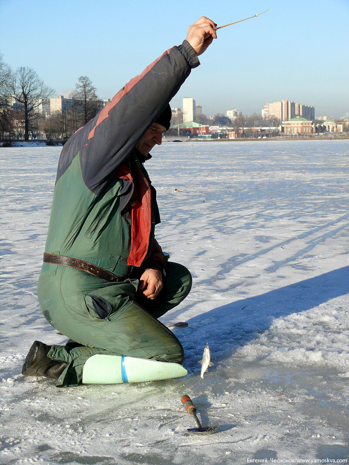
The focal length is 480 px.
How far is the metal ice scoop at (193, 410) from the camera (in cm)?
200.0
